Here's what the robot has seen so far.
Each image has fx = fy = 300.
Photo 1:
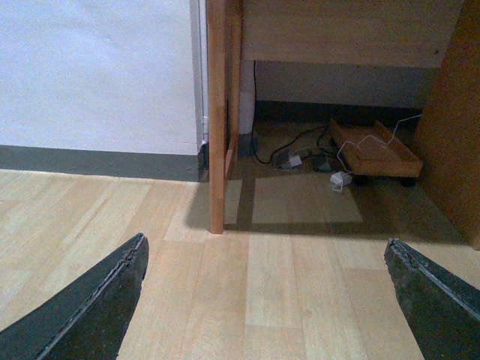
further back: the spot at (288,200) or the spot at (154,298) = spot at (288,200)
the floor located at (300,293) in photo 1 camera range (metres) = 0.69
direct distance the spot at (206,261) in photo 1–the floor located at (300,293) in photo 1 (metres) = 0.25
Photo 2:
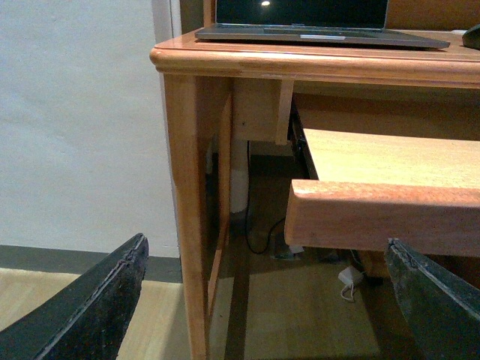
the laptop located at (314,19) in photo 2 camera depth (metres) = 0.53
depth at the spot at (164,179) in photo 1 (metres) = 1.19
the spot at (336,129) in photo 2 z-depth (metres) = 0.34
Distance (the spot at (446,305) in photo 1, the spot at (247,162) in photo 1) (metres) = 1.18
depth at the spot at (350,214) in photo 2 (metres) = 0.19
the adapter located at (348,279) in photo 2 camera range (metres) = 0.98
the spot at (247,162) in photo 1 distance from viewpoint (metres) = 1.25
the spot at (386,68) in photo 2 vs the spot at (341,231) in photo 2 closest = spot at (341,231) in photo 2
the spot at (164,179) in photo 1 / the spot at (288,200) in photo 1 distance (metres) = 0.50
